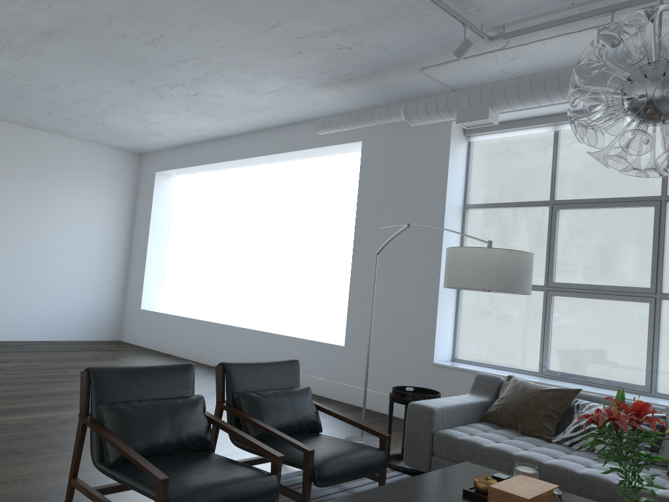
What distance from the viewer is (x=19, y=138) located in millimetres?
8691

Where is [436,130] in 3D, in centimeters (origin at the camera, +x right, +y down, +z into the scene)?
(101, -120, 579)

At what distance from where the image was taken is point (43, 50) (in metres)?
5.53

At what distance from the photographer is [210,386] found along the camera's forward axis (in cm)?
646

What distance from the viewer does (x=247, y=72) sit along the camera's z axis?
5651 mm

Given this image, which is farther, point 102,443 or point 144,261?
point 144,261

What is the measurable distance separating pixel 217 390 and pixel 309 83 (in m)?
3.40

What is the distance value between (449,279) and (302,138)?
467cm

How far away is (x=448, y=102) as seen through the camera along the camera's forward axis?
4856 mm

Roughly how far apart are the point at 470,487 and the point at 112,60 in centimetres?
509

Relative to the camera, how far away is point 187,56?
5.37m

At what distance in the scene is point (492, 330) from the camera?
52.7 ft

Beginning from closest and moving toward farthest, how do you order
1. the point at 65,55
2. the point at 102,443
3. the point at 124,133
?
the point at 102,443, the point at 65,55, the point at 124,133

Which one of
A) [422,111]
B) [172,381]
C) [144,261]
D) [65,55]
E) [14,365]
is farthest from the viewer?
[144,261]

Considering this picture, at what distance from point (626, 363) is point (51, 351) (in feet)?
51.6

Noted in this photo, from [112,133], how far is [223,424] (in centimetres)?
671

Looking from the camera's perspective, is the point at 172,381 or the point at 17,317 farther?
the point at 17,317

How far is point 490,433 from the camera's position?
3.57m

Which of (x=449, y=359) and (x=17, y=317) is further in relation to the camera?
(x=17, y=317)

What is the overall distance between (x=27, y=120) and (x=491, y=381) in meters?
7.51

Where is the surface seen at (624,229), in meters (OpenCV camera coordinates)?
(8.95, -0.65, 17.86)

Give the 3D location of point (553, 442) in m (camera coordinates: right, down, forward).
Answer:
(1.34, 1.18, 3.55)

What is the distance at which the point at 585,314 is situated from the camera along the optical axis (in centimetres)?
1638
